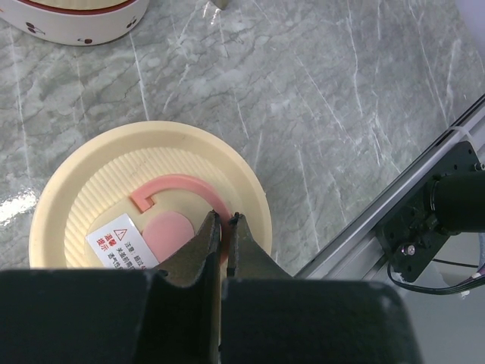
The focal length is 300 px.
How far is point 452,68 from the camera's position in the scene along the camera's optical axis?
0.393m

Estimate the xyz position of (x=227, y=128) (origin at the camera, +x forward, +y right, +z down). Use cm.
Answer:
(24.3, -1.1, -4.5)

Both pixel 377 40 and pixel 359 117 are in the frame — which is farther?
pixel 377 40

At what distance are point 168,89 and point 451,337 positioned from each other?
1.329 ft

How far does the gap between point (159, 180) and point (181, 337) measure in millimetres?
103

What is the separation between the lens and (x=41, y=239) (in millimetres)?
135

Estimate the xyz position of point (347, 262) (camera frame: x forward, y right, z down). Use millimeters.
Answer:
(275, 99, 73)

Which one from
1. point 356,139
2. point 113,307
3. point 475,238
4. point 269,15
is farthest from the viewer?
point 475,238

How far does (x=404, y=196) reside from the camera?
0.314m

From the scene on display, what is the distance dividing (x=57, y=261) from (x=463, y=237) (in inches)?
16.58

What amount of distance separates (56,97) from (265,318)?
0.713 ft

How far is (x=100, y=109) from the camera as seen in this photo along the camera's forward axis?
204 millimetres

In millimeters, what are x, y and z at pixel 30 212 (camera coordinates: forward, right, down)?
(180, -129, 17)

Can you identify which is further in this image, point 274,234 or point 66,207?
point 274,234

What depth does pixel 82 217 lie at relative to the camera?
14.4 cm

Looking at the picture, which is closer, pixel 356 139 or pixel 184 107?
pixel 184 107

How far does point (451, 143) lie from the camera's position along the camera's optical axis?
36.0 cm

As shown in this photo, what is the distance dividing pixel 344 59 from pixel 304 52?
52 mm

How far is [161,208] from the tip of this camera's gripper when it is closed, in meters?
0.035

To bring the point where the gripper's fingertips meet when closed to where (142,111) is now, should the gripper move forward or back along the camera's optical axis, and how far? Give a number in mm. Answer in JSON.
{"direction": "forward", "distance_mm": 67}

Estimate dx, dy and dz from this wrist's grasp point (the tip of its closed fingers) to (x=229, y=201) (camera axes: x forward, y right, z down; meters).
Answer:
(0.014, -0.001, -0.008)

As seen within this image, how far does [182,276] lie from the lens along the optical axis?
73 millimetres

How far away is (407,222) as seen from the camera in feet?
0.990

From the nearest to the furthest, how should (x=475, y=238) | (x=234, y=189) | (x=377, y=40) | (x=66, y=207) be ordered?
(x=66, y=207) < (x=234, y=189) < (x=377, y=40) < (x=475, y=238)

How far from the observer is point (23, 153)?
0.596 ft

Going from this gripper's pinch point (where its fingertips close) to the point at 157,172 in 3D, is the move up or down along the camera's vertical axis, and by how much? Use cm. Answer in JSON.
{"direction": "up", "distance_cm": 2.4}

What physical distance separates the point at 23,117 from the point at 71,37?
0.059m
